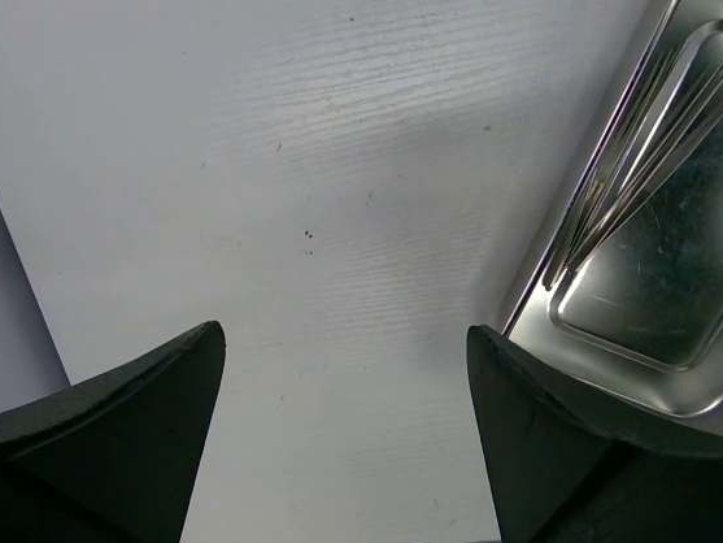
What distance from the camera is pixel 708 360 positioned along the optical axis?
287 millimetres

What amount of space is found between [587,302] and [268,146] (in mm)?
198

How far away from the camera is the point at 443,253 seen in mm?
287

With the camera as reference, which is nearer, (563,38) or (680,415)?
(563,38)

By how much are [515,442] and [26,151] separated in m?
0.310

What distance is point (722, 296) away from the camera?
278 mm

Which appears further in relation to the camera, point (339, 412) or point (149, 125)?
point (339, 412)

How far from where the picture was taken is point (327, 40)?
0.855 feet

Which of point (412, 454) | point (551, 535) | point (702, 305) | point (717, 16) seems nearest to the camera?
point (551, 535)

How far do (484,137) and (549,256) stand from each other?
2.94 inches

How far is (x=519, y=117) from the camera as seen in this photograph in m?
0.262

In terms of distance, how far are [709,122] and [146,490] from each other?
0.293 meters

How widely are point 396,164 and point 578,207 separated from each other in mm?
100

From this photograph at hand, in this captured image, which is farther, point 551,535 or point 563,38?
point 563,38

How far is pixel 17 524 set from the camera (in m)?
0.063

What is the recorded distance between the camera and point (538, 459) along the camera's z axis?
0.293 feet

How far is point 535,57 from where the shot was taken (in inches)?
9.99

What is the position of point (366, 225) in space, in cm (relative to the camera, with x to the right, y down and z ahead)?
(0.3, -2.6, 28.6)

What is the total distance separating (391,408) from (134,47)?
0.252 m

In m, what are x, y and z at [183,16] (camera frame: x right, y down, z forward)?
(-0.092, -0.132, 0.263)

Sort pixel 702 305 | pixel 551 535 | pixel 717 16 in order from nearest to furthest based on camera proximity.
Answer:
pixel 551 535 < pixel 717 16 < pixel 702 305

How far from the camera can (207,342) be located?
134 mm

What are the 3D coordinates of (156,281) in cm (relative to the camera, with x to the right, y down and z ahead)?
(-12.3, 0.6, 30.7)
